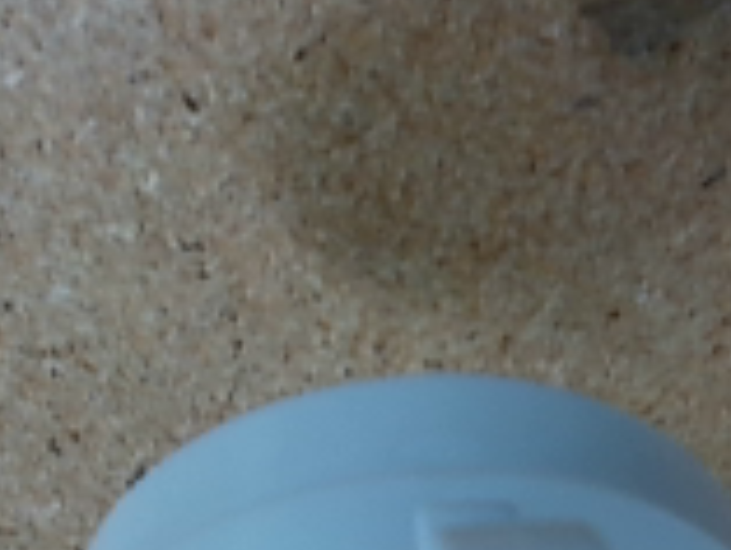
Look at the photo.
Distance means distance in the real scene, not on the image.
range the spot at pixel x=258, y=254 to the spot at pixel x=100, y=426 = 0.041 m
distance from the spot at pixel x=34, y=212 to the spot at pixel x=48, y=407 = 0.036 m
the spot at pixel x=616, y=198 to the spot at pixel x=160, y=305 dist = 0.070 m
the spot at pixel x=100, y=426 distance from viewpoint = 0.227 m
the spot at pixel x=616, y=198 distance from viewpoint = 0.212 m
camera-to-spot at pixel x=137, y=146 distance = 0.199 m
